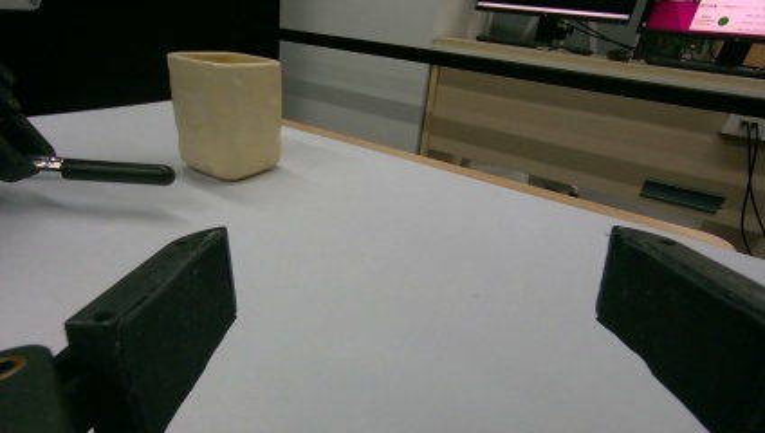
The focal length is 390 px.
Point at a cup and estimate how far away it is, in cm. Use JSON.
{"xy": [224, 83], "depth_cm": 34.0}
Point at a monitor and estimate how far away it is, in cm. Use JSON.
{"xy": [726, 20], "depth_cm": 130.8}
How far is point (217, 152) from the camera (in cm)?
36.9
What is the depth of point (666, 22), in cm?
141.0
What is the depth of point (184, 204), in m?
0.34
